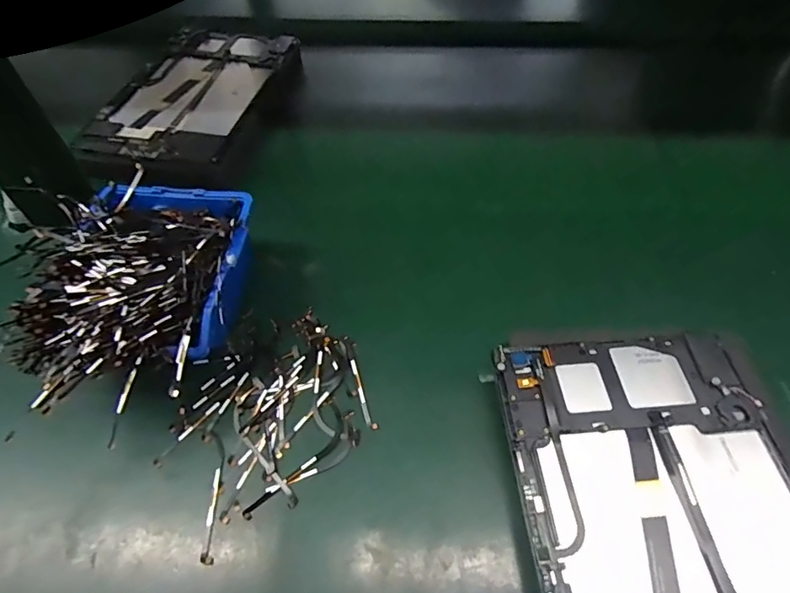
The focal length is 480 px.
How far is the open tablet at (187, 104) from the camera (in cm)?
52.0
